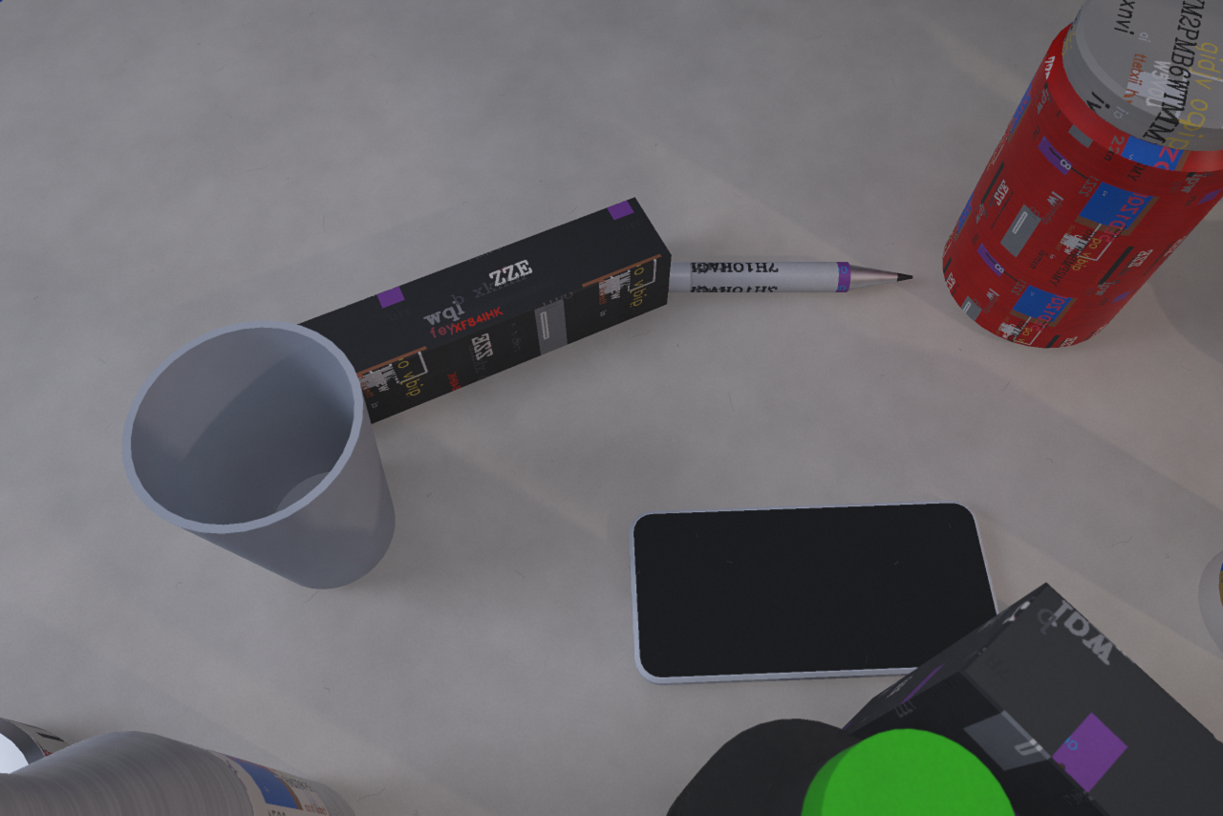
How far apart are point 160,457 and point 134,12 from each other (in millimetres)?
380

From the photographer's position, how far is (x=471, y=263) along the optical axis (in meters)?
0.416

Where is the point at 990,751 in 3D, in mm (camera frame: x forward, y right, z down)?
(223, 94, 86)

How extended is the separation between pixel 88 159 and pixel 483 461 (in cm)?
29.9

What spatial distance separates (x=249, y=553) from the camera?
1.046 ft

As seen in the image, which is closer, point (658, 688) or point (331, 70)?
point (658, 688)

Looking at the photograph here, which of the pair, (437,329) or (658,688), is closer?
(658,688)

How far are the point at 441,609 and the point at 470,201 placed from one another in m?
0.224

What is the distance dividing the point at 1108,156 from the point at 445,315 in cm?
27.4

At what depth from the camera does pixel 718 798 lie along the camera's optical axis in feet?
0.686

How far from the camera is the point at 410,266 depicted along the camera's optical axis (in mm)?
468

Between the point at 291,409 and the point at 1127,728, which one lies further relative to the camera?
the point at 291,409

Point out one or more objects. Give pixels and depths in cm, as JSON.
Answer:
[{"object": "phone", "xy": [804, 590], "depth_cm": 38.0}, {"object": "cup", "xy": [264, 452], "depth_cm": 37.9}]

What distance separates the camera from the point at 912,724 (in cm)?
25.4

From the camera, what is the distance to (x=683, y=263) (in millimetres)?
451

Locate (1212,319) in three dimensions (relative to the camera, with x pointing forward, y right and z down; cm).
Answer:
(45.1, 30.3, -4.5)

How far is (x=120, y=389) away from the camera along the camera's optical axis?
0.435 meters

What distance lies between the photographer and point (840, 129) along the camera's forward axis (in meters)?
0.511
